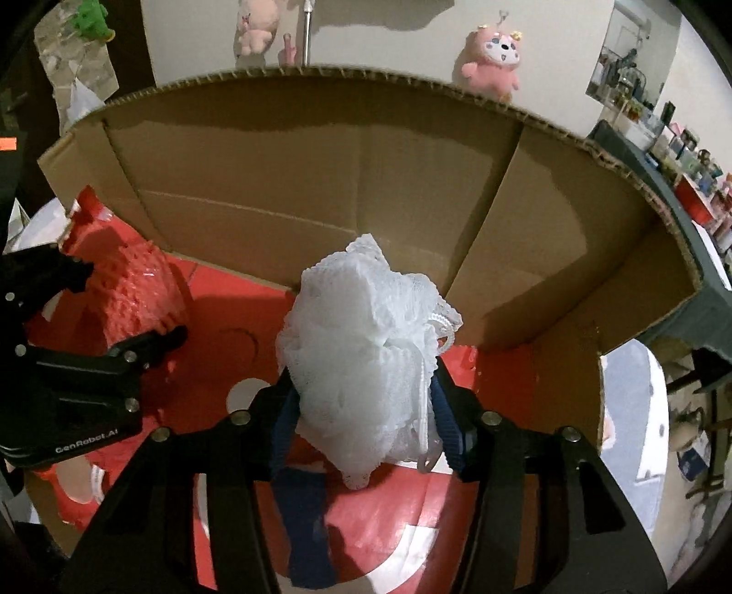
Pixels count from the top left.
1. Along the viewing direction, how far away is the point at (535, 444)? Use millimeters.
The distance between the lens and the point at (535, 444) is 63 mm.
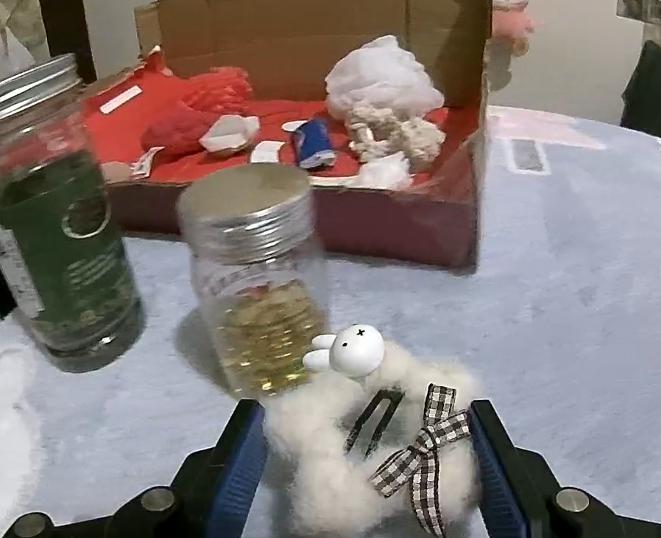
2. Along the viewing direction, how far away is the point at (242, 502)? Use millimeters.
The distance between the lens and the point at (242, 502) is 88 mm.
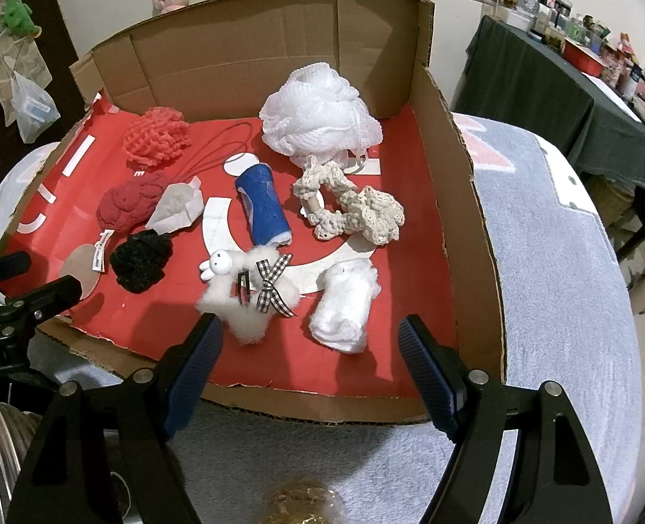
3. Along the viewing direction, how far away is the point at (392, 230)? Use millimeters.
The distance between the lens and the point at (392, 230) is 170 mm.
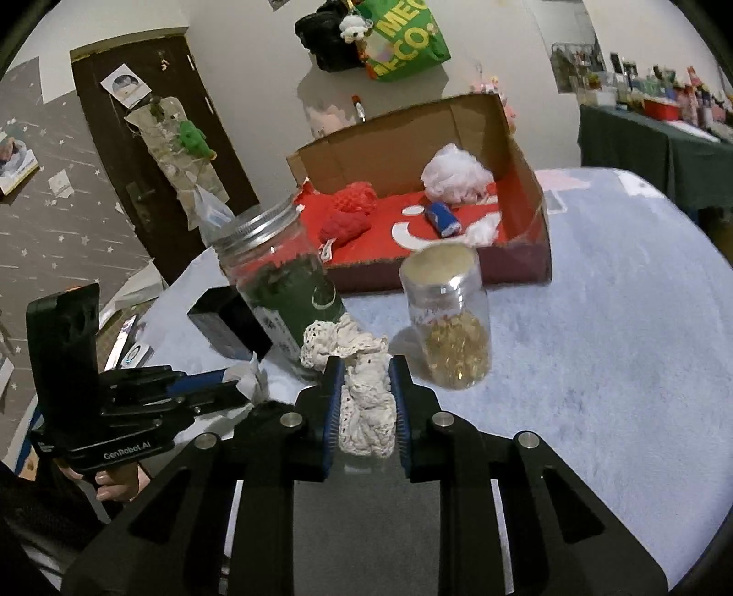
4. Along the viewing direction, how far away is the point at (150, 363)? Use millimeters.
The distance between the lens and the point at (150, 363) is 330 mm.
